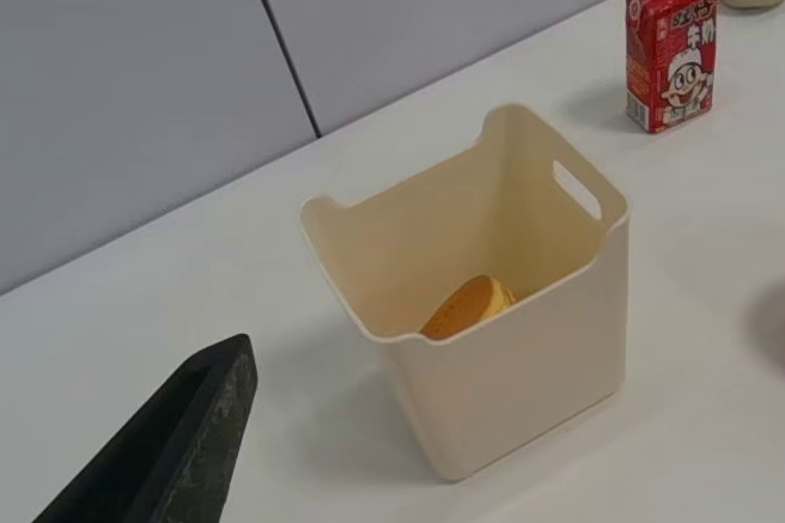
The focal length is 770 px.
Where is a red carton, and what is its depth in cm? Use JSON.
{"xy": [671, 2], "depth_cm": 44.3}
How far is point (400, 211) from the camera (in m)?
0.363
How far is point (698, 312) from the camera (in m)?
0.415
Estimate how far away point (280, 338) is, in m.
0.459
